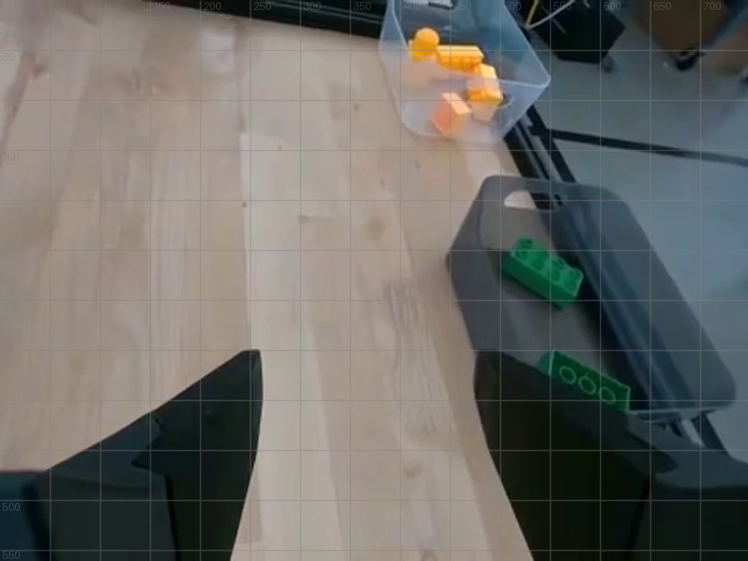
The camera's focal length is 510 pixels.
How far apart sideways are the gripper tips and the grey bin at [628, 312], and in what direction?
24.1 cm right.
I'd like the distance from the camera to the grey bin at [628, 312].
Approx. 40.4 cm.
